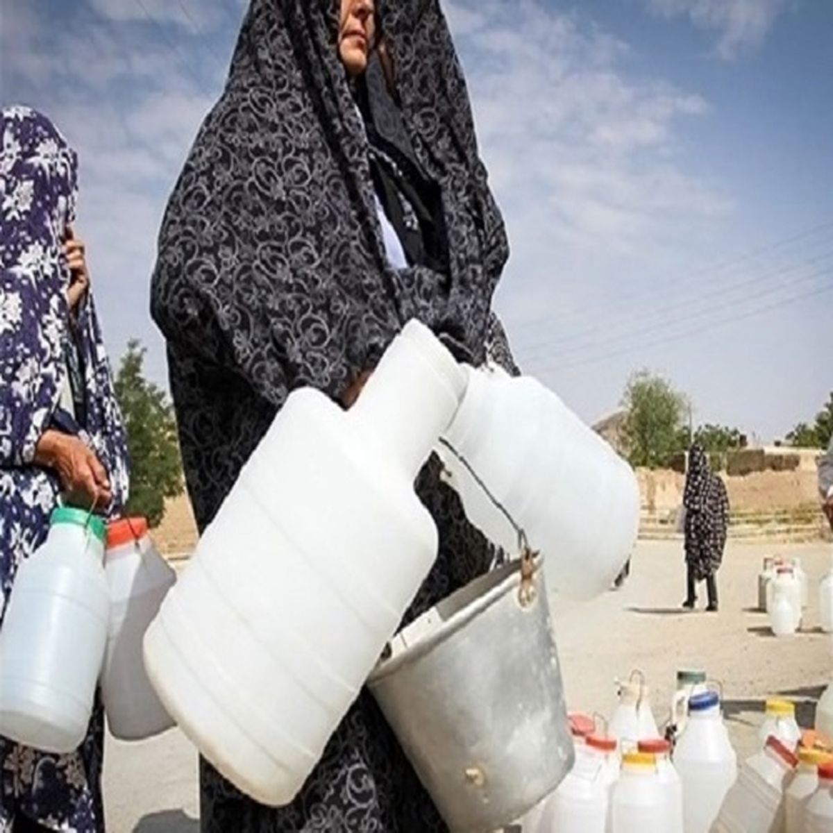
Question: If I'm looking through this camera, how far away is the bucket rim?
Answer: Roughly 2.1 m

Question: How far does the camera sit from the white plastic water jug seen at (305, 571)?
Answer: Roughly 2.0 m

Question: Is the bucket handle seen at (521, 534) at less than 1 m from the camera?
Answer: Nope

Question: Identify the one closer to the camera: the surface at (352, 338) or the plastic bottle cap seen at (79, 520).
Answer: The surface at (352, 338)

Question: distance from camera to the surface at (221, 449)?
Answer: Roughly 2.3 m

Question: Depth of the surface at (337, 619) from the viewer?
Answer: Roughly 2.0 m

